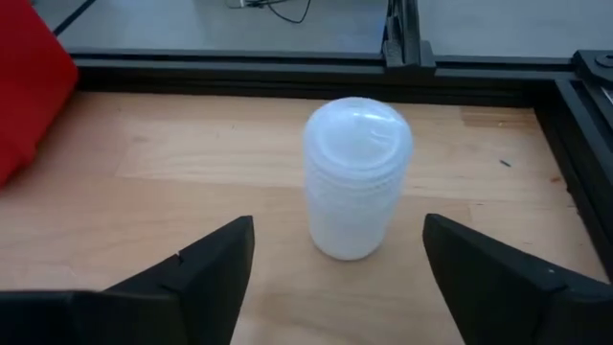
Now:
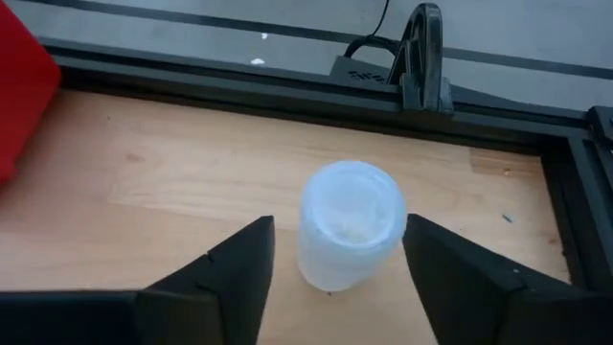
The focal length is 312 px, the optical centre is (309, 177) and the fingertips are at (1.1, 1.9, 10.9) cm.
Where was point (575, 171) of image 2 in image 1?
[568, 111]
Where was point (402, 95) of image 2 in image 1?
[386, 58]
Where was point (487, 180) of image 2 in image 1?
[481, 132]
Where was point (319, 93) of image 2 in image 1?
[308, 65]
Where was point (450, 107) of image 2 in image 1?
[432, 63]
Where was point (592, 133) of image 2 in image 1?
[579, 74]
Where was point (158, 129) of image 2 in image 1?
[162, 115]
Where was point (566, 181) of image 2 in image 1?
[562, 126]
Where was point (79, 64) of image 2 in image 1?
[93, 64]
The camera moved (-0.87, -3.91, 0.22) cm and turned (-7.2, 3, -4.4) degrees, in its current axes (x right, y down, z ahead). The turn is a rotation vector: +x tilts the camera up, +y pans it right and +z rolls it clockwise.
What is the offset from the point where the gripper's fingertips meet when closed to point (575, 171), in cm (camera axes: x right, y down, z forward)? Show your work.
Match in image 1: (568, 111)
Lens distortion: small
Without the rotation = (568, 111) rotated by (7.2, -3, 4.4) degrees = (554, 92)
Parallax in y = 92 - 171 = -79 px
Pixels from centre = 92 - 177 = -85 px
Depth = (focal length * move down - pixels from centre * move ahead) / parallax = (312 * (-3.91) - (-85) * 0.22) / (-79) = (-1219.92 - (-18.7)) / (-79) = -1201.22 / (-79) = 15.2 cm
Right of the camera = (x - centre x) * depth / focal length = (575 - 309) * 15.2 / 312 = 13.0 cm
Down from the camera = (y - centre y) * depth / focal length = (171 - 177) * 15.2 / 312 = -0.3 cm
Offset = (right, down, depth) - fingertips = (13.0, -0.3, 15.2) - (1.1, 1.9, 10.9) = (11.9, -2.2, 4.3) cm
Between the fingers? no
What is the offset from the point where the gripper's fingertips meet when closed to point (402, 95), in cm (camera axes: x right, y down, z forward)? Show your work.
Match in image 1: (386, 58)
Lens distortion: small
Without the rotation = (386, 58) rotated by (7.2, -3, 4.4) degrees = (384, 19)
Parallax in y = 19 - 95 = -76 px
Pixels from centre = 19 - 177 = -158 px
Depth = (focal length * move down - pixels from centre * move ahead) / parallax = (312 * (-3.91) - (-158) * 0.22) / (-76) = (-1219.92 - (-34.76)) / (-76) = -1185.16 / (-76) = 15.6 cm
Right of the camera = (x - centre x) * depth / focal length = (402 - 309) * 15.6 / 312 = 4.6 cm
Down from the camera = (y - centre y) * depth / focal length = (95 - 177) * 15.6 / 312 = -4.1 cm
Offset = (right, down, depth) - fingertips = (4.6, -4.1, 15.6) - (1.1, 1.9, 10.9) = (3.5, -6.0, 4.7) cm
Between the fingers? no
